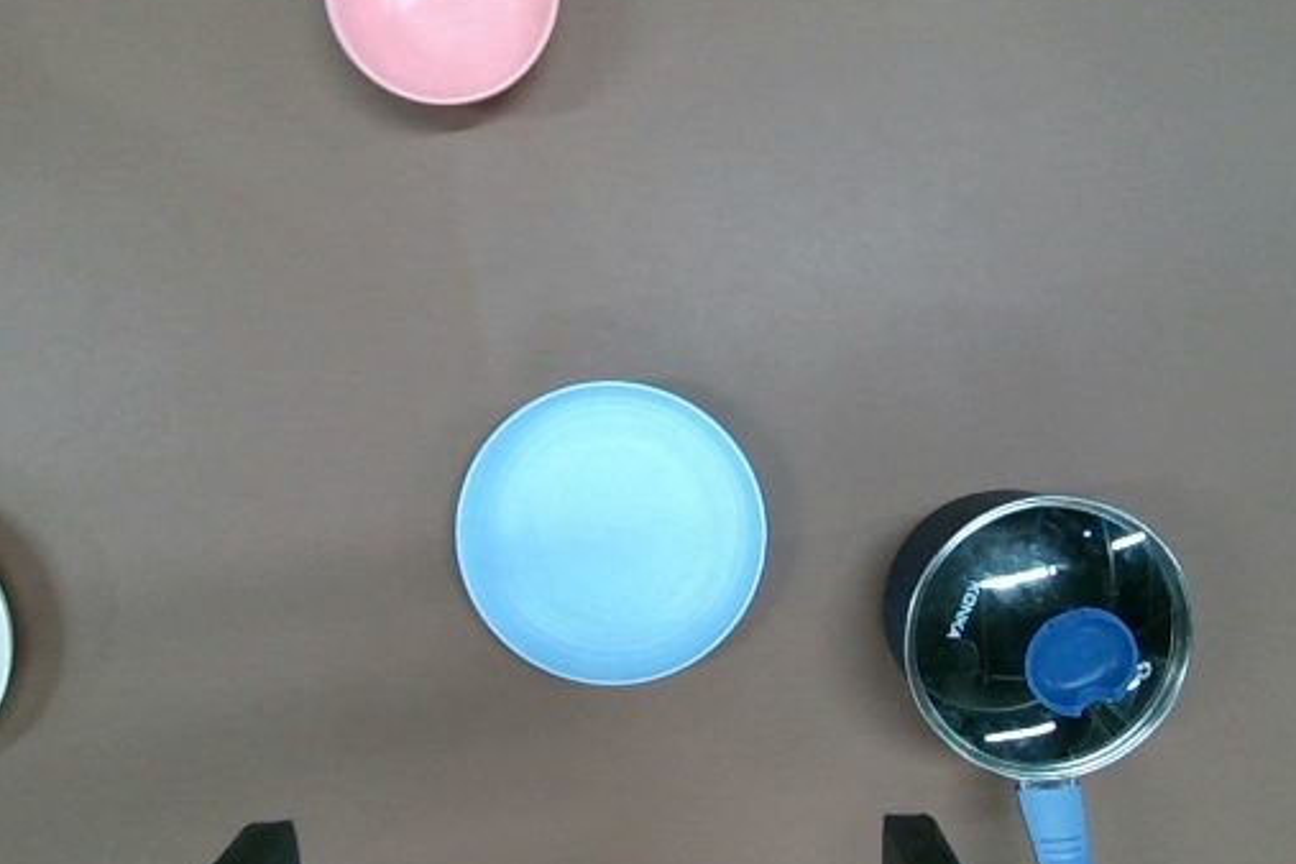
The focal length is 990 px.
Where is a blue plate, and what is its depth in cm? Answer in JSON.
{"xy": [612, 532], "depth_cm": 65.3}
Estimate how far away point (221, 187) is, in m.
0.64
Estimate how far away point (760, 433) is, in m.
0.66
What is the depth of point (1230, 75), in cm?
62.9
